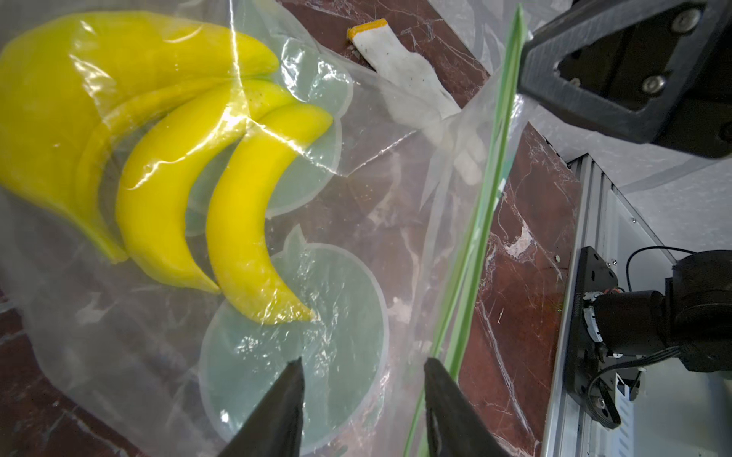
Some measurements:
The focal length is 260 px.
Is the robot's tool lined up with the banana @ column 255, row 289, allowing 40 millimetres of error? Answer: no
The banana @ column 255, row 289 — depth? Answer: 150 millimetres
